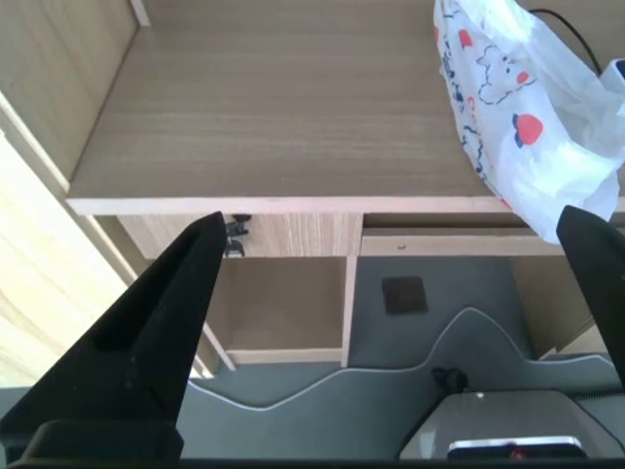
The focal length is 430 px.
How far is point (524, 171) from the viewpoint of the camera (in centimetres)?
36.2

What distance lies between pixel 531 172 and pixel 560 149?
0.031 meters

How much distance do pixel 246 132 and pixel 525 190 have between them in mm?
306

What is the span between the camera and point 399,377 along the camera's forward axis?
0.974m

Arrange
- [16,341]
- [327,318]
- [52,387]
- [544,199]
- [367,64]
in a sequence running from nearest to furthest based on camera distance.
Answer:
[52,387] → [544,199] → [367,64] → [16,341] → [327,318]

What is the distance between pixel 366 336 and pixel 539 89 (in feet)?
2.558

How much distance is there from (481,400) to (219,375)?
0.586m

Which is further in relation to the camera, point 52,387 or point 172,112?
point 172,112

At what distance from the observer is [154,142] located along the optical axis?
19.15 inches

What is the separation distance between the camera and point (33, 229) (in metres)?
0.483

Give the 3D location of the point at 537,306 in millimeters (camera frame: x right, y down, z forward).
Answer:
(536, 173, 965)

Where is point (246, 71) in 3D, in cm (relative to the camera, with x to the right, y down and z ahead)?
(-8.3, -21.1, 56.1)

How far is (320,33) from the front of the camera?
24.19 inches

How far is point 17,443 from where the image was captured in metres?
0.070

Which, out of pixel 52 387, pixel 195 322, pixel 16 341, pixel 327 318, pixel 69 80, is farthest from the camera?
pixel 327 318

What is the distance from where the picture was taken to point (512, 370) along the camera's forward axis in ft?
3.172

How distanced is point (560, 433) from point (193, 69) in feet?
3.103

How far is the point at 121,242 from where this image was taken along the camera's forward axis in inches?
21.36

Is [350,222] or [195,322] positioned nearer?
[195,322]

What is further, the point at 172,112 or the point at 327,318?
the point at 327,318

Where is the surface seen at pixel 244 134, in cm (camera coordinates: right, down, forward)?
(-7.6, -11.3, 49.4)

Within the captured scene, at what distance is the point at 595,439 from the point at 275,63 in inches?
37.51

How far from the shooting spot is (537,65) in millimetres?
514
